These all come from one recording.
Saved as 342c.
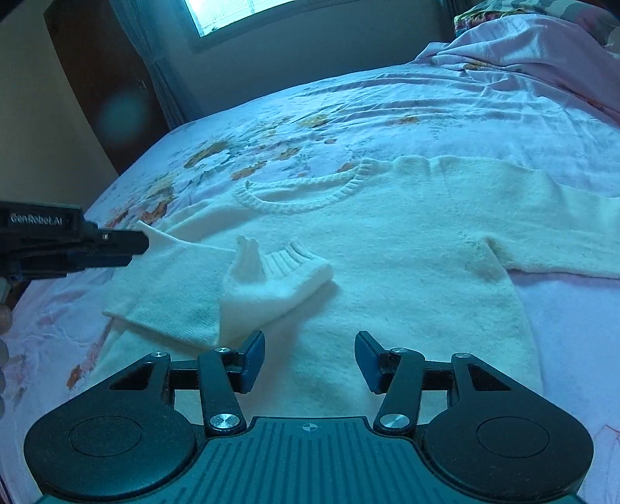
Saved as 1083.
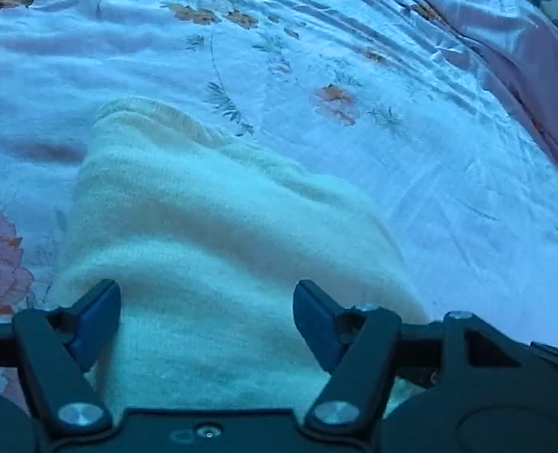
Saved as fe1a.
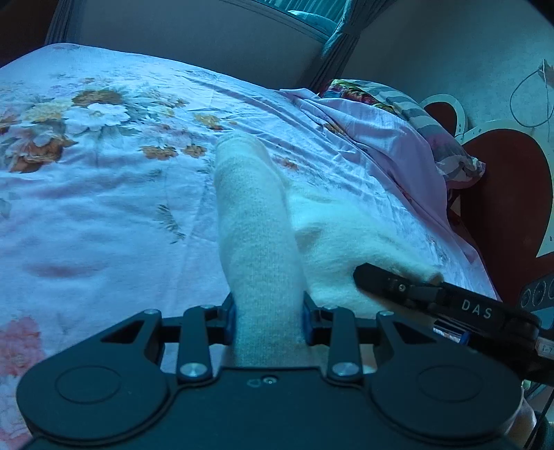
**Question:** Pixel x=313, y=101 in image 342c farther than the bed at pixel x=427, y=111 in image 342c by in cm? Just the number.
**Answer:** 26.2

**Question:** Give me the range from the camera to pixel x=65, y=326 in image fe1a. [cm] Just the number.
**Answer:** 14.7

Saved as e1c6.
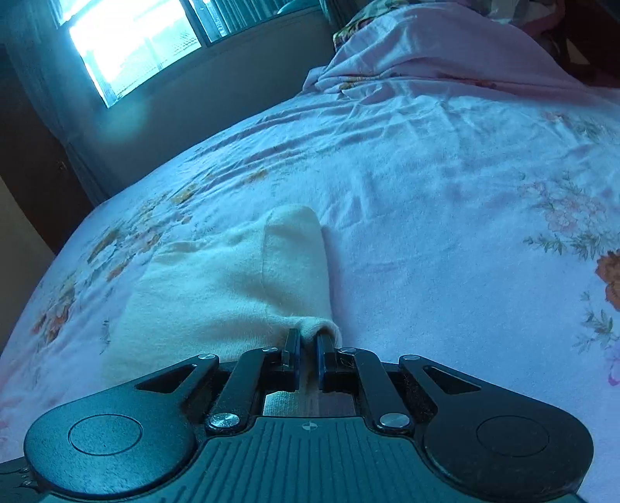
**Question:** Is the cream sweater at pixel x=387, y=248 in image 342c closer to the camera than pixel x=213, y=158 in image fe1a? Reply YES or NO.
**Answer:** YES

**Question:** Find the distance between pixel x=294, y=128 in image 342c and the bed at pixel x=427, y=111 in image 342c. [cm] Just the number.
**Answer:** 25.6

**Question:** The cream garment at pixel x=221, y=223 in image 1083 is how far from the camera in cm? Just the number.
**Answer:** 20.1

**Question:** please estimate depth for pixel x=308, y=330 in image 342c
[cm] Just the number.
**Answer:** 19.0

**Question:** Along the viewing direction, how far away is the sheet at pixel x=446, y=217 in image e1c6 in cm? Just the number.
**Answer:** 21.4

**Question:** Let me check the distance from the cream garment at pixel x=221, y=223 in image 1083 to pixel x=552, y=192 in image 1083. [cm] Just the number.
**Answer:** 62.0

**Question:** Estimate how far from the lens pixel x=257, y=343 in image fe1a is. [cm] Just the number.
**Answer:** 10.8

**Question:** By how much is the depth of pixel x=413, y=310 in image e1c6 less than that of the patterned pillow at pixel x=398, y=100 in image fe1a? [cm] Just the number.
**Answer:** 69.4

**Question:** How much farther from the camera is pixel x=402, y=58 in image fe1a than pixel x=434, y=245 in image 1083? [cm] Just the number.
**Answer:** 106.5

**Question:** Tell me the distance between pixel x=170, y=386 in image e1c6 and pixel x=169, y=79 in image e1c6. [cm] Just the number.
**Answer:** 191.5

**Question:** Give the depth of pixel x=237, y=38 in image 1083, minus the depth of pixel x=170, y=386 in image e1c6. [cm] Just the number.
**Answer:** 31.9

